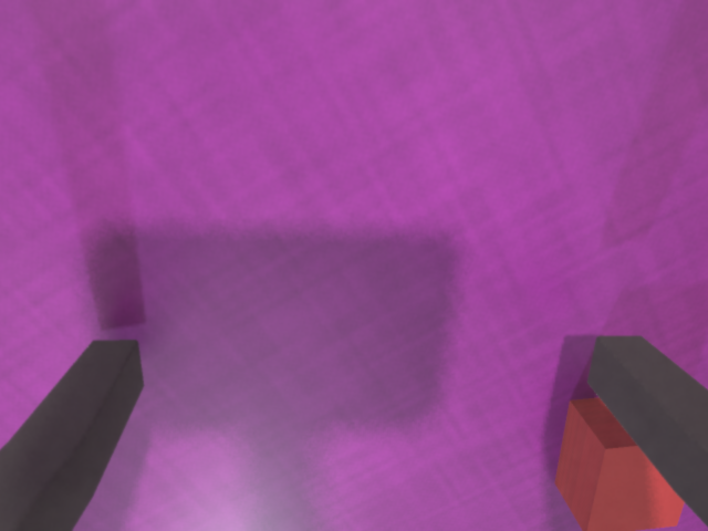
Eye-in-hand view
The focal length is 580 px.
Camera-to-block located at (611, 475) range? Tell me briefly. 12 cm or so.
what is distance of the point at (461, 219) to the camera
Tell me briefly. The point at (461, 219) sits about 10 cm away.
does the camera sit more than 8 cm from the point at (312, 439)
Reply YES or NO. YES
Could you work out the distance between the block located at (611, 475) and the point at (297, 318)? Tell me briefly. approx 7 cm
